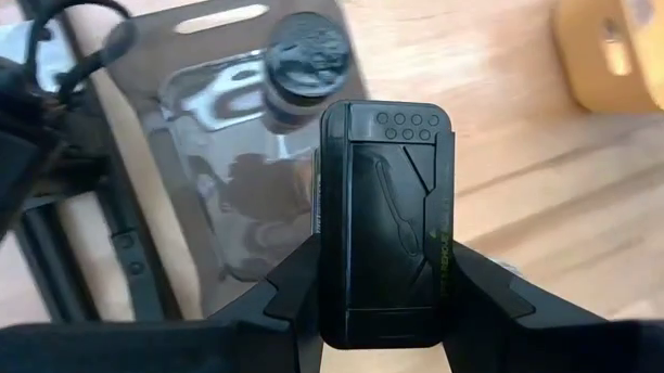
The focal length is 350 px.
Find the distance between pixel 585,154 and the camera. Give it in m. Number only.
0.353
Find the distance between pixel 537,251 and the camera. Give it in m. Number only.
0.350
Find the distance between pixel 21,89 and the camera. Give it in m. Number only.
0.135
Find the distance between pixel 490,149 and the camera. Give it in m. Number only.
0.332
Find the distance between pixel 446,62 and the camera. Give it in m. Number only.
0.318
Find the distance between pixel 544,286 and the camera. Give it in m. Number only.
0.354
